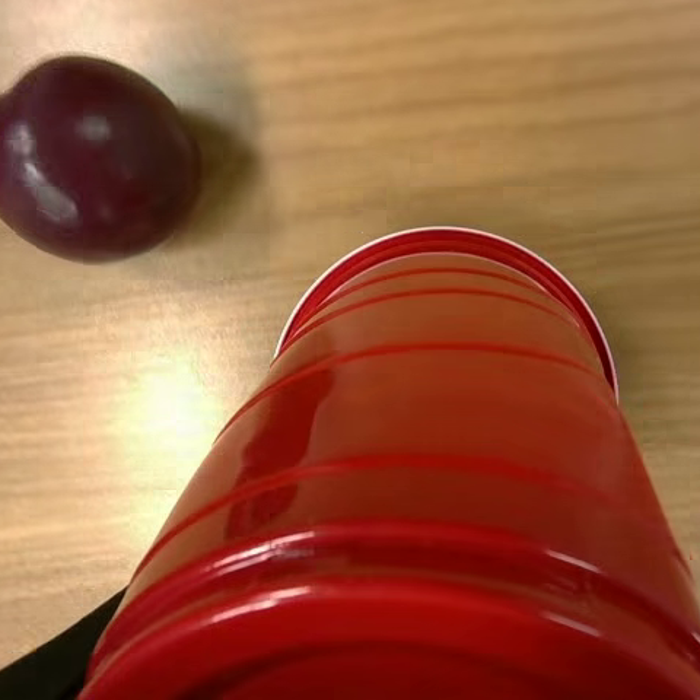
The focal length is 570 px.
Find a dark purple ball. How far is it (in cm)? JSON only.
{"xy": [82, 155], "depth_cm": 13.5}
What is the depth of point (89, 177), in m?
0.137
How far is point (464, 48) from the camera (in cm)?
16.3
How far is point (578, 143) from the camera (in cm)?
16.5
